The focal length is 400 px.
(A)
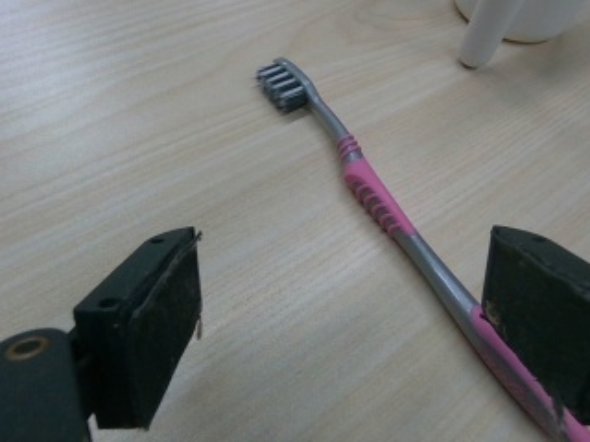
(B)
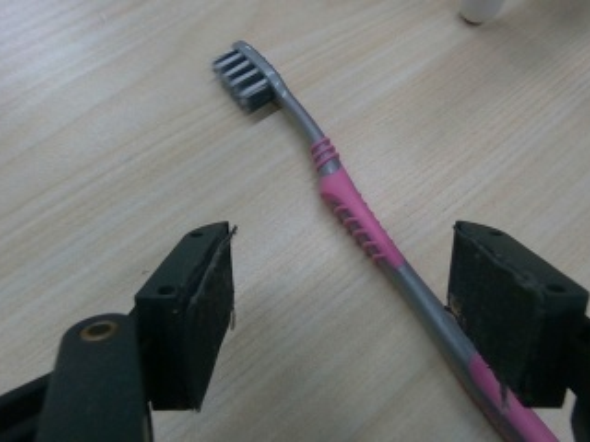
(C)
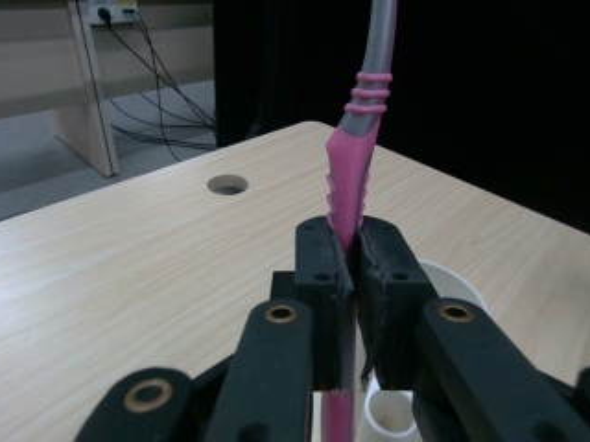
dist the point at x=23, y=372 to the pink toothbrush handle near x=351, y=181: 28.6 cm
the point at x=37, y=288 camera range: 33.3 cm
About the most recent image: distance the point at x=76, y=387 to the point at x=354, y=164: 26.5 cm
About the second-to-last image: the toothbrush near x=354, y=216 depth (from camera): 12.9 cm
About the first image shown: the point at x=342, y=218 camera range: 15.3 cm
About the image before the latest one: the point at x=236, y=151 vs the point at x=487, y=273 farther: The point at x=236, y=151
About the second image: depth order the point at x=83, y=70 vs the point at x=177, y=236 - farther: The point at x=83, y=70
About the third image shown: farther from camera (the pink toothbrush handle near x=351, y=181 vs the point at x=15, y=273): The point at x=15, y=273
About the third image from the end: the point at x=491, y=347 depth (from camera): 12.4 cm
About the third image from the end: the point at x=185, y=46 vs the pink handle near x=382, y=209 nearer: The pink handle near x=382, y=209
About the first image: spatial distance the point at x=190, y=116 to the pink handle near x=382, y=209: 9.1 cm
